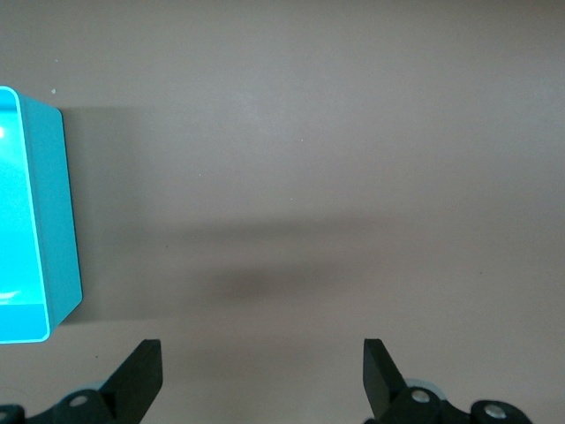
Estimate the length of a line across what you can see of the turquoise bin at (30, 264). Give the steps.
True size ≈ 31.7 cm
Edge pixels: (41, 102), (41, 341)
Size in pixels = 341 - 102 = 239 px
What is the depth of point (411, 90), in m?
0.519
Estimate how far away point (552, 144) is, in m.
0.547
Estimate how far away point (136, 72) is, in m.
0.492
